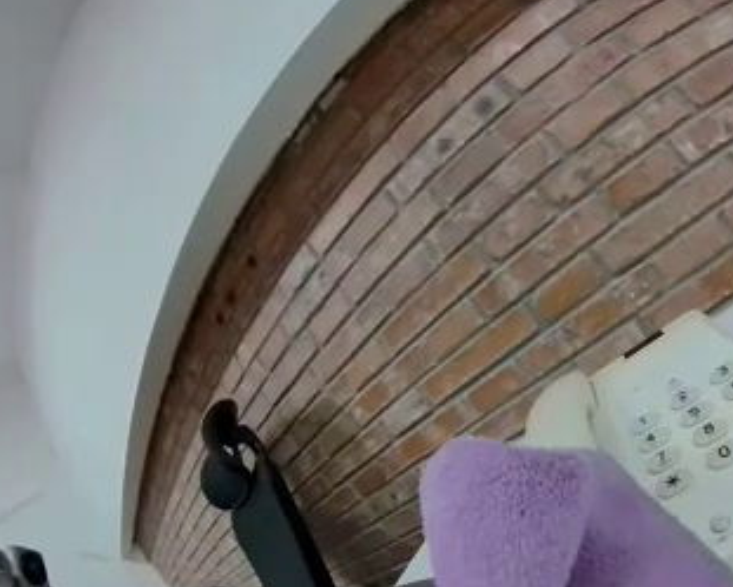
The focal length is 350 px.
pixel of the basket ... No basket visible
the purple cloth at (505, 552) range from camera ... 6 centimeters
viewer distance to pixel (213, 548) ... 128 centimeters
estimated depth of pixel (411, 234) ... 61 centimeters
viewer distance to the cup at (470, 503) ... Not in frame
